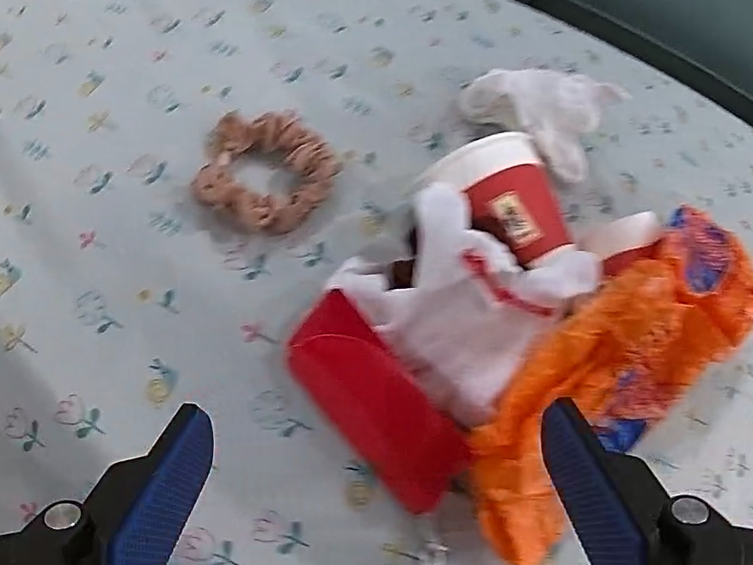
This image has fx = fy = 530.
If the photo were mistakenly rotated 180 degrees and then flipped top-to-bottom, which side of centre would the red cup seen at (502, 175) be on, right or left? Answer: left
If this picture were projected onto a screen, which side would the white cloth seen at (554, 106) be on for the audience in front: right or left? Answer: right
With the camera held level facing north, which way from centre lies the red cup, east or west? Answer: east
